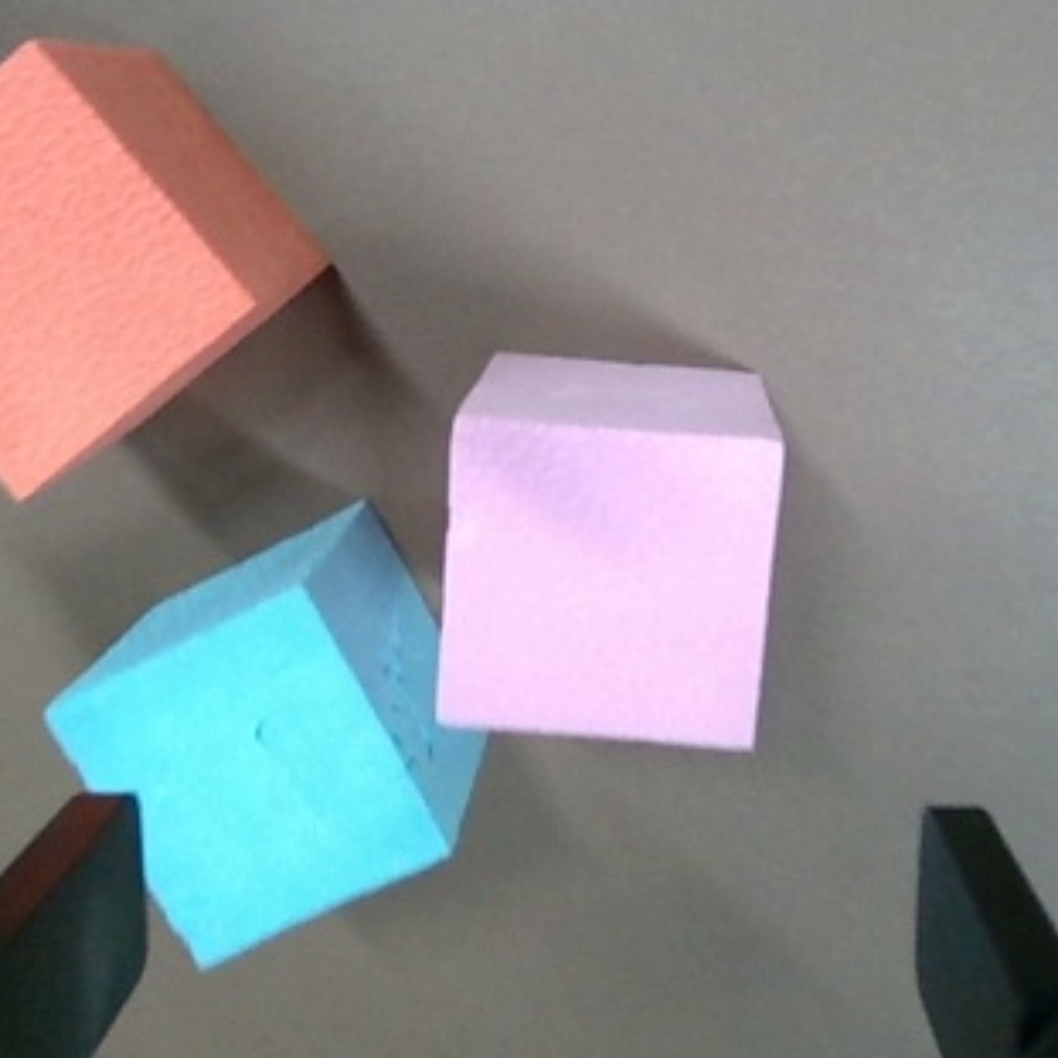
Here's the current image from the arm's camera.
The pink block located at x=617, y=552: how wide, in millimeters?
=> approx. 60mm
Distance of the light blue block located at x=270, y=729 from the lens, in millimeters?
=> approx. 252mm
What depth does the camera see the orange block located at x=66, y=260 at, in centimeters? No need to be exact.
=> approx. 23cm
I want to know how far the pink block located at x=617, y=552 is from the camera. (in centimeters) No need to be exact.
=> approx. 24cm
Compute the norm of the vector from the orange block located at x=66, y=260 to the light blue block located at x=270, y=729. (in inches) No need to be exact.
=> approx. 4in
